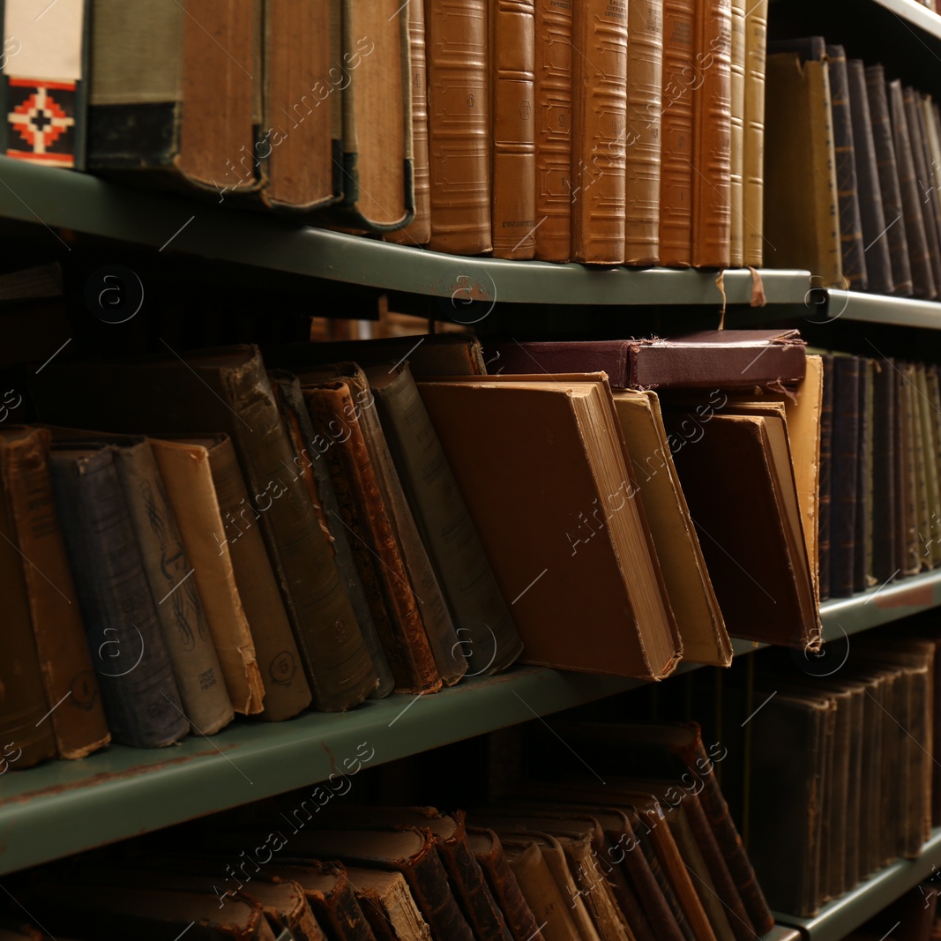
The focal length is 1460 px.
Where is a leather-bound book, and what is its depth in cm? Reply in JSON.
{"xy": [266, 479], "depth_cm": 86.7}
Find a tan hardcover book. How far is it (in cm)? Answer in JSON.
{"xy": [50, 594], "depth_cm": 79.8}
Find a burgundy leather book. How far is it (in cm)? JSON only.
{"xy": [666, 359], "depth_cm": 105.2}
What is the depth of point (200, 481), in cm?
82.7
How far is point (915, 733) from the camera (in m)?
1.522
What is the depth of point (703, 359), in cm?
109.1
